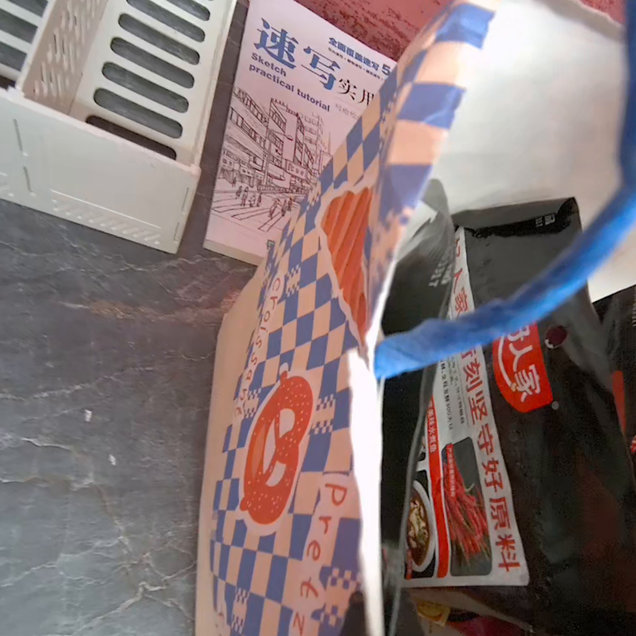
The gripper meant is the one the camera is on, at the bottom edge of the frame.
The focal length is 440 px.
forward gap from the jaw tips along the approach axis to the white sketch book seen at [310, 77]: 41cm
camera depth of the white file rack seen at [32, 88]: 22cm
offset from gripper axis to the white sketch book seen at [310, 77]: left 7cm; up 13cm
